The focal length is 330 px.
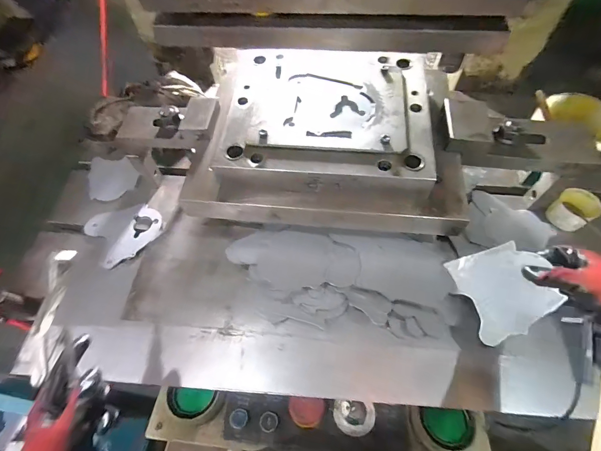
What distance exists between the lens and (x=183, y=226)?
656mm

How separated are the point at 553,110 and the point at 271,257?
2.185 feet

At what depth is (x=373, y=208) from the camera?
1.668 feet

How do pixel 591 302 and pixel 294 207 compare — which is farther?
pixel 294 207

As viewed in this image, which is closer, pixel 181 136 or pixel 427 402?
pixel 427 402

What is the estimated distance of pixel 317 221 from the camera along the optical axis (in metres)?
0.512

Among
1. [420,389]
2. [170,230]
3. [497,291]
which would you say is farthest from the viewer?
[170,230]

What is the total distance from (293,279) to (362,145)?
23.3cm

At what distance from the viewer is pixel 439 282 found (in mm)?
526

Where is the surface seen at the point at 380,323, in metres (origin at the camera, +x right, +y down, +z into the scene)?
(0.124, 0.152, 0.517)

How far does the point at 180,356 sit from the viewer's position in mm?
547

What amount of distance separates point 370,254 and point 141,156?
470 millimetres

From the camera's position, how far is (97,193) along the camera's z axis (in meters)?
0.721

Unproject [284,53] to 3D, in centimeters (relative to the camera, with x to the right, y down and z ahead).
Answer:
(-3.1, -32.0, 61.5)

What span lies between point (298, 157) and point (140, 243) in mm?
375

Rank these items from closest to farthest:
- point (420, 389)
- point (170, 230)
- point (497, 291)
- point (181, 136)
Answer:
1. point (497, 291)
2. point (420, 389)
3. point (181, 136)
4. point (170, 230)

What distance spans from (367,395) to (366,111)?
1.513 feet

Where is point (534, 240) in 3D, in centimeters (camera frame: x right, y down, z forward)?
(43.7, 2.8, 61.8)

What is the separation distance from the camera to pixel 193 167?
1.808ft

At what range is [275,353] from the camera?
0.549 m

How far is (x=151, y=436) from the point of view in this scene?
0.551m

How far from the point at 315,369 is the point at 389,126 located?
16.06 inches

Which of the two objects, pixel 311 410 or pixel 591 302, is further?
pixel 311 410
